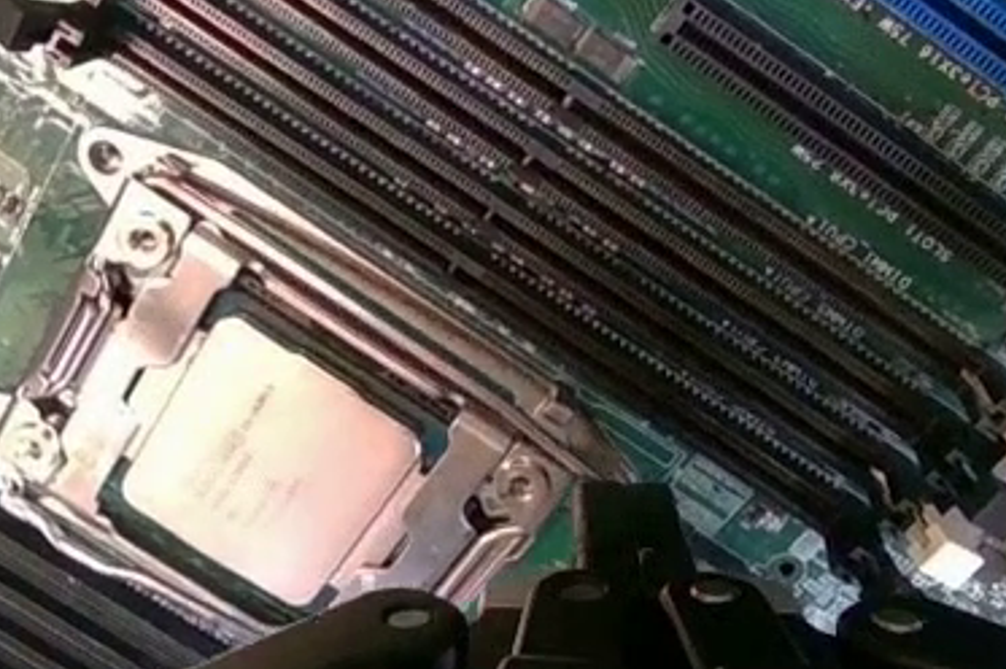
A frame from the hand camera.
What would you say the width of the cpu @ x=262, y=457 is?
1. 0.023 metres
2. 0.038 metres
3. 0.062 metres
2. 0.038 metres
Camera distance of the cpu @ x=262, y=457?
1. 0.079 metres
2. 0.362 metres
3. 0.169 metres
3. 0.169 metres
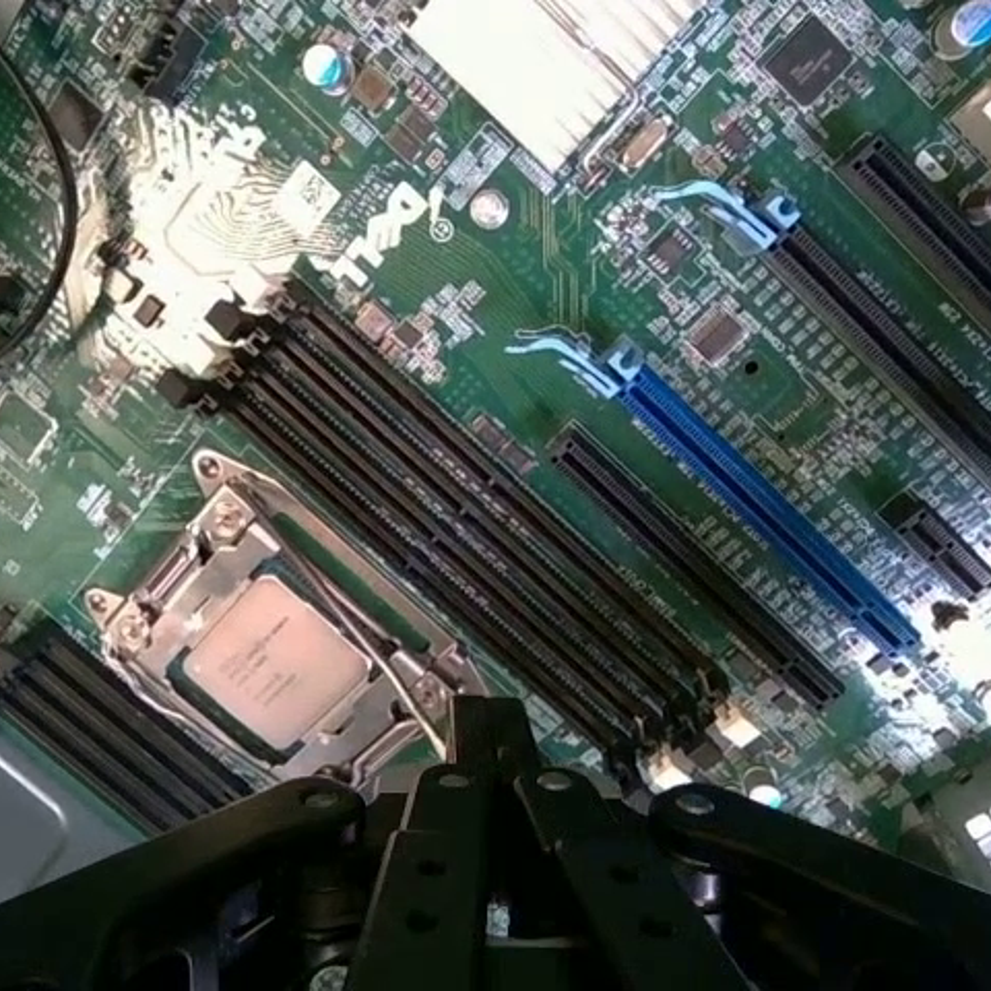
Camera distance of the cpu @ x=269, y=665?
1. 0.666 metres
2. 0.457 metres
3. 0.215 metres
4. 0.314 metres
3. 0.215 metres
